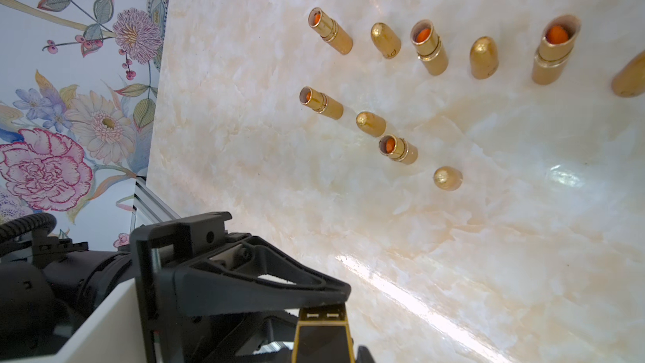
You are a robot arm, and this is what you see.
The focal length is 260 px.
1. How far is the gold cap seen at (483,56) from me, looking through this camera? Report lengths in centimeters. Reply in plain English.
The range from the camera to the gold cap seen at (483,56) is 19.2 centimeters.
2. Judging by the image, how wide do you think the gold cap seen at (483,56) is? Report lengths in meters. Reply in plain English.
The gold cap seen at (483,56) has a width of 0.020 meters.
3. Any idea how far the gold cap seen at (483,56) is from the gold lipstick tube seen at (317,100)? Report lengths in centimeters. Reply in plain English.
From the gold cap seen at (483,56) to the gold lipstick tube seen at (317,100) it is 14.1 centimeters.
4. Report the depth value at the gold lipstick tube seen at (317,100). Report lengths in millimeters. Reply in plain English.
The camera sees the gold lipstick tube seen at (317,100) at a depth of 260 millimeters.
